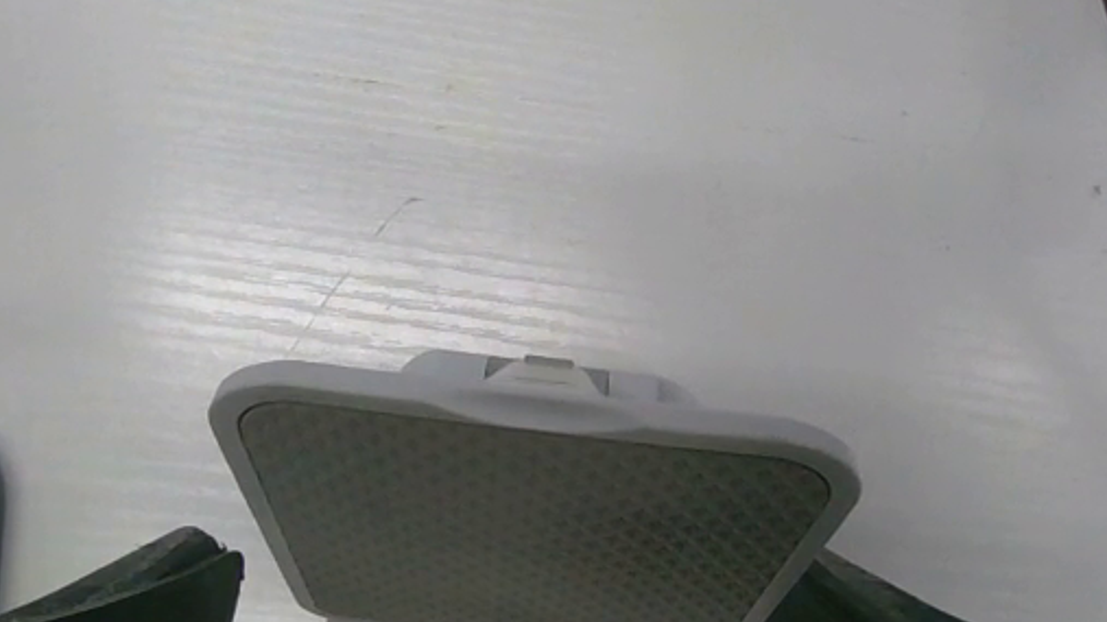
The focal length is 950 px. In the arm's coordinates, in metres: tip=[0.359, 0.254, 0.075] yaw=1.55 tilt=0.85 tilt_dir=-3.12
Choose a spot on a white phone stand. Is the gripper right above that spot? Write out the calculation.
White phone stand: pixel (533, 535)
Spot straight below the gripper: (492, 558)
Offset right in the picture ≈ 0.007 m
Offset up in the picture ≈ 0.009 m
Picture right, in the arm's axes = (cos(yaw), sin(yaw)) = (cos(1.55), sin(1.55)) = (0.021, 1.000)
Picture up, in the arm's axes = (-sin(yaw), cos(yaw)) = (-1.000, 0.021)
Move = offset right × picture right + offset up × picture up = 0.007 × (0.021, 1.000) + 0.009 × (-1.000, 0.021) = (-0.009, 0.007) m
New position = tip + move = (0.359, 0.254) + (-0.009, 0.007) = (0.350, 0.261) m
Length of the move = √((-0.009)² + 0.007²) = 0.011 m
Lined up (within 0.02 m)? 0.011 < 0.02, so yes
